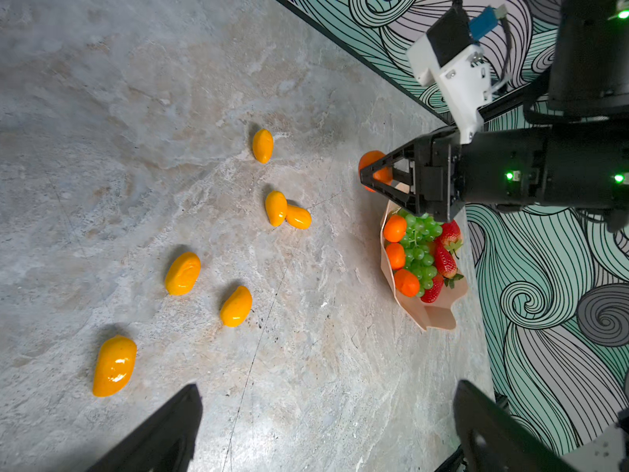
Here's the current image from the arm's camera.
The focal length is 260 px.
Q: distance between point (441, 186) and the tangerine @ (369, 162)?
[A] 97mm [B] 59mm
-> [A] 97mm
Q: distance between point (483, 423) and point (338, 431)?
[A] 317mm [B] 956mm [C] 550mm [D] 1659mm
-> [A] 317mm
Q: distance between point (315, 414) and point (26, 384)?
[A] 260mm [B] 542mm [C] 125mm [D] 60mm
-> [A] 260mm
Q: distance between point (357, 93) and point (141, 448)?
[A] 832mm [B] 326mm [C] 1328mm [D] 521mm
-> [D] 521mm
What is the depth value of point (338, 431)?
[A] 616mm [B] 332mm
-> [B] 332mm
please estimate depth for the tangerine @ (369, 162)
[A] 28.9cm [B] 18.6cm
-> [A] 28.9cm
